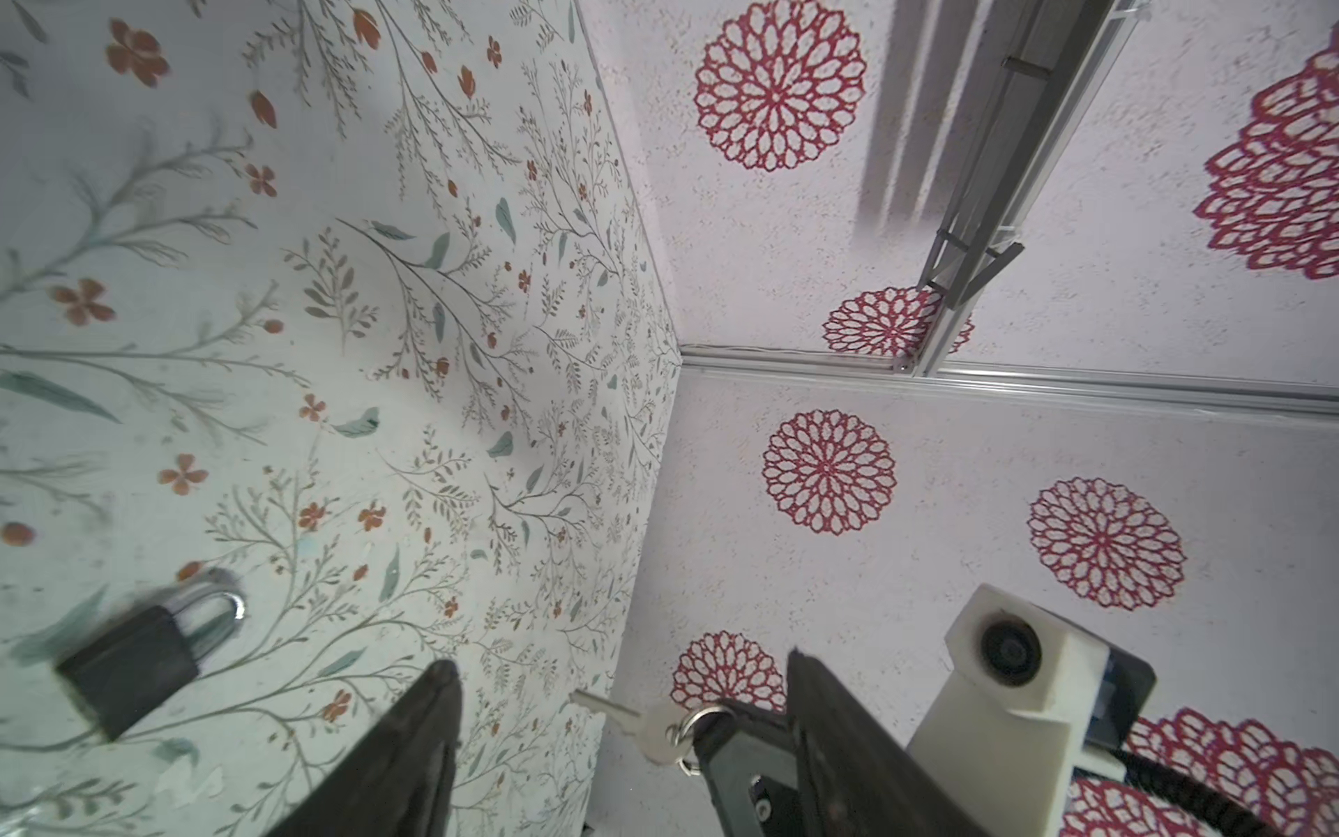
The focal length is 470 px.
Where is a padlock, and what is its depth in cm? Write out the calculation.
Location: (141, 660)
Endpoints: (133, 613), (186, 684)
Apparent span = √((186 − 133)² + (684 − 613)²) = 89 px
True span ≈ 3.2 cm
Distance = focal length × true span ÷ apparent span = 470 × 3.2 ÷ 89 = 16.9 cm
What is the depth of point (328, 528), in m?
0.240
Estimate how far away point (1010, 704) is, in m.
0.151
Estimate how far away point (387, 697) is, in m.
0.288
